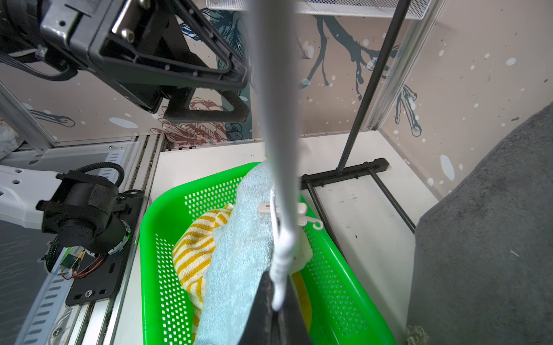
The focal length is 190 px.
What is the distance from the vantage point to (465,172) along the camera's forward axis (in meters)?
0.475

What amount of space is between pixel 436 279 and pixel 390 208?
0.630ft

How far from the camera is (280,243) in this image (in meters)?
0.061

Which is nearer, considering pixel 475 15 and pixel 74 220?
pixel 74 220

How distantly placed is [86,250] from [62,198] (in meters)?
0.127

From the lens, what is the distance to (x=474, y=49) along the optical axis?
0.434 meters

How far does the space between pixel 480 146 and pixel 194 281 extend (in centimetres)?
64.3

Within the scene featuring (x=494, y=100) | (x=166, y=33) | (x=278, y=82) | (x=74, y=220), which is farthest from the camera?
(x=494, y=100)

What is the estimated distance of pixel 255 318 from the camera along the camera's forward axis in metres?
0.066

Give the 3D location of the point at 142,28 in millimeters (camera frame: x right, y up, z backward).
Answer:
(-77, 77, -112)

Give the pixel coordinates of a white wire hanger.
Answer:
(276,268)

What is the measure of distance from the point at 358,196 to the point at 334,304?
0.850 feet

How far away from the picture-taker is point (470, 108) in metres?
0.453

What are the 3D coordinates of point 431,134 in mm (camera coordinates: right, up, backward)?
(442, 94, -546)

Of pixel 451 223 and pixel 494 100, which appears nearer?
pixel 451 223

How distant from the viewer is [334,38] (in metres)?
0.520

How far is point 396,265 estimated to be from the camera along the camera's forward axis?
0.387 meters

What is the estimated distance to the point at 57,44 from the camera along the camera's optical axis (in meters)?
0.103
